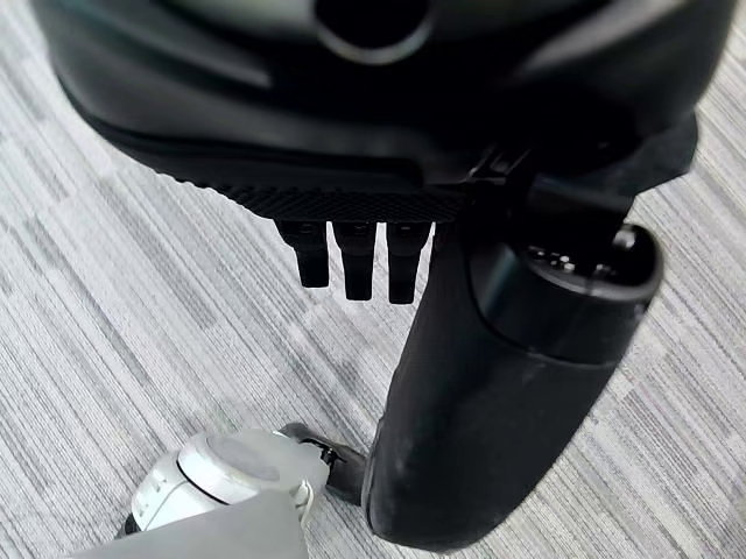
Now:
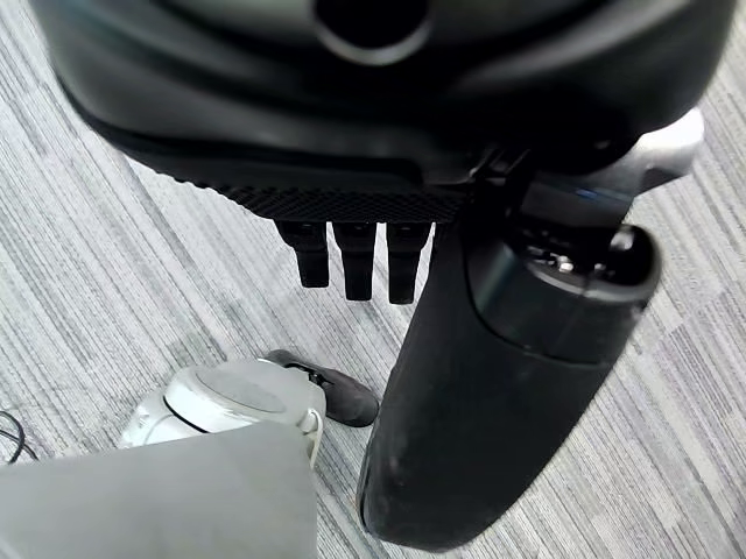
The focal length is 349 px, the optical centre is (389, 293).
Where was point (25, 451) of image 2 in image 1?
out of view
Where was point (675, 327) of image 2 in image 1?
[626, 393]
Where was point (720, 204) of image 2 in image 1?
hidden
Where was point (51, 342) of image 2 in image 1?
[19, 471]
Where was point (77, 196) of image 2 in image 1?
[45, 325]
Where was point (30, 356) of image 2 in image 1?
[0, 486]
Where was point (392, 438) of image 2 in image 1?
on the gripper
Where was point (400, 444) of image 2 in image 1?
on the gripper
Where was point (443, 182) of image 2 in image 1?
on the gripper
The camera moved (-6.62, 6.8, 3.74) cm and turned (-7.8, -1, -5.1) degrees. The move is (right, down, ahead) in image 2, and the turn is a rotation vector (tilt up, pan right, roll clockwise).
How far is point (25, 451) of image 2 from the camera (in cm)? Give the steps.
In image 1: out of view, so can't triangulate
Estimated depth ≈ 46.0 cm
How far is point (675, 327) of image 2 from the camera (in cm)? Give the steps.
In image 1: (626, 393)
Lens distortion: small
With the camera's turn undone = (626, 393) rotated by (7.8, 1, 5.1) degrees = (619, 364)
Shift in x = 619 − 675 = -56 px
Pixels from centre = 619 − 389 = 230 px
Depth = (focal length × move right − pixels from centre × move ahead) / shift = (349 × (-6.62) − 230 × 3.74) / (-56) = (-2310.38 − 860.2) / (-56) = -3170.58 / (-56) = 56.6 cm
